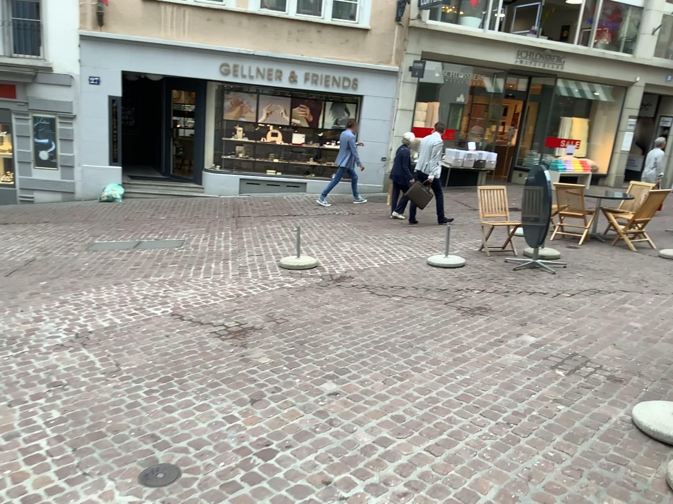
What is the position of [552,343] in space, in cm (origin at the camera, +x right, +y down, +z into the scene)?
(168, 70, 423)

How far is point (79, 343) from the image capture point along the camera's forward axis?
4.16 m

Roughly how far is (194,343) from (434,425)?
198cm

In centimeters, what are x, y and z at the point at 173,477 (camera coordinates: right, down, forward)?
(-70, 101, 250)

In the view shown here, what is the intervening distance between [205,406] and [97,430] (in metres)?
0.57

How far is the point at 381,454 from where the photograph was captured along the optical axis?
2703mm

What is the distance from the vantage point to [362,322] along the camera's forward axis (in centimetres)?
465

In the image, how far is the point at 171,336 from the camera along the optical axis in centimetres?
434

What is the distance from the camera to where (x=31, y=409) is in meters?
3.09

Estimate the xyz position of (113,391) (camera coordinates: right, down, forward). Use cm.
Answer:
(-131, 84, 336)

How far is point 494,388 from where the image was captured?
344 centimetres

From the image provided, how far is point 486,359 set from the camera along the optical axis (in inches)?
154

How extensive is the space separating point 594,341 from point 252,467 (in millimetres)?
2974

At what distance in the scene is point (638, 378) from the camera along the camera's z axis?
144 inches

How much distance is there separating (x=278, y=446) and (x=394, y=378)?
3.47ft

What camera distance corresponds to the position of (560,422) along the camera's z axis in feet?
9.95

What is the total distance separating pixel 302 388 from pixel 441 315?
189cm
